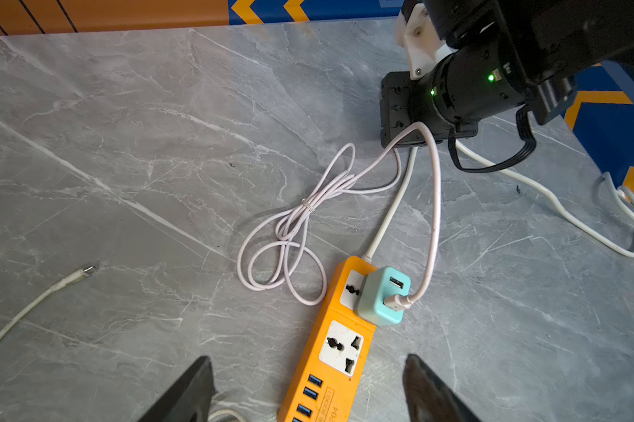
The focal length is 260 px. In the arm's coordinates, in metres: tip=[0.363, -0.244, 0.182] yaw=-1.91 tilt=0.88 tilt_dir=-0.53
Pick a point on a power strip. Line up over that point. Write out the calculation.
Power strip: pixel (314, 413)
Spot straight below the gripper: (271, 350)
Offset right in the picture: about 0.034 m
Offset up in the picture: about -0.044 m
Picture right, in the arm's axes = (cos(yaw), sin(yaw)) = (cos(-1.91), sin(-1.91)) = (-0.333, -0.943)
Picture up, in the arm's axes = (-sin(yaw), cos(yaw)) = (0.943, -0.333)
Move = offset right * picture right + offset up * picture up = 0.034 * (-0.333, -0.943) + (-0.044) * (0.943, -0.333) = (-0.053, -0.017) m
New position = tip + move = (0.363, -0.244) + (-0.053, -0.017) = (0.310, -0.261) m
Distance to move = sqrt((-0.053)^2 + (-0.017)^2) = 0.056 m
Lined up before moving (within 0.02 m)? 0.056 >= 0.02, so no
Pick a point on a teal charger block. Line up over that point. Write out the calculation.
Teal charger block: pixel (387, 282)
Spot straight below the gripper: (271, 350)
Offset right in the picture: about 0.085 m
Offset up in the picture: about 0.048 m
Picture right, in the arm's axes = (cos(yaw), sin(yaw)) = (cos(-1.91), sin(-1.91)) = (-0.333, -0.943)
Picture up, in the arm's axes = (-sin(yaw), cos(yaw)) = (0.943, -0.333)
Move = offset right * picture right + offset up * picture up = 0.085 * (-0.333, -0.943) + 0.048 * (0.943, -0.333) = (0.017, -0.096) m
New position = tip + move = (0.363, -0.244) + (0.017, -0.096) = (0.380, -0.340) m
Distance to move = sqrt(0.017^2 + (-0.096)^2) = 0.097 m
Lined up before moving (within 0.02 m)? 0.097 >= 0.02, so no
